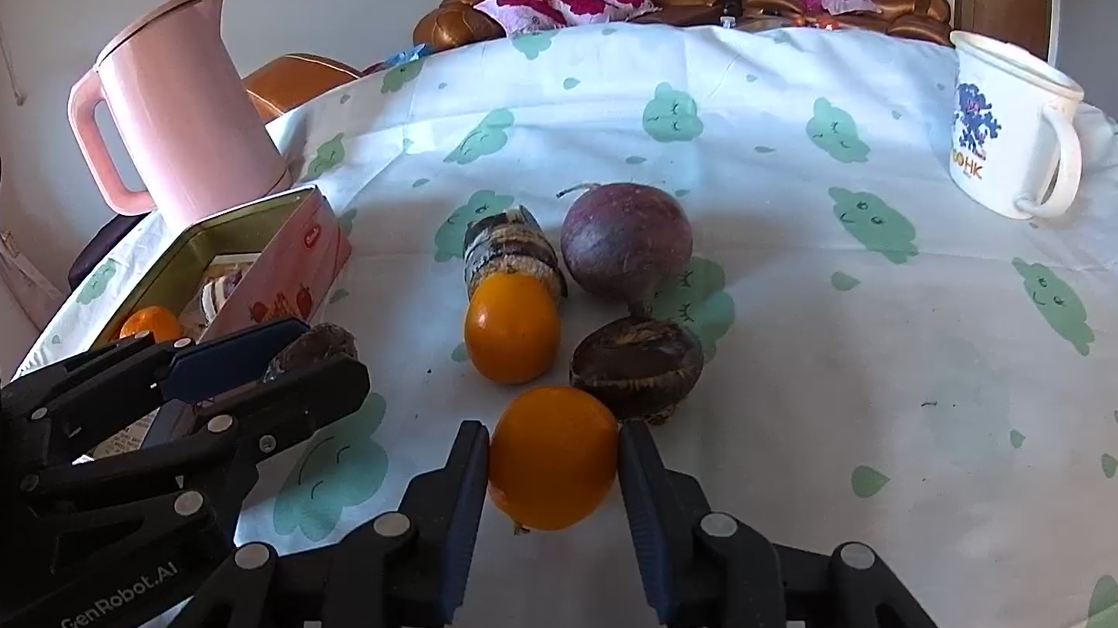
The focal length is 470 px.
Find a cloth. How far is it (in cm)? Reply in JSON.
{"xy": [893, 388], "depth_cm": 13.4}
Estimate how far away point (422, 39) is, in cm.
226.4
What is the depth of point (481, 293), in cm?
16.5
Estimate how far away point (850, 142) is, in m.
0.263
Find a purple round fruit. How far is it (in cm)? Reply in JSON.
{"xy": [628, 239], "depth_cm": 16.6}
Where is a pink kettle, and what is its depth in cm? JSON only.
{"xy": [203, 152], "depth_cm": 31.2}
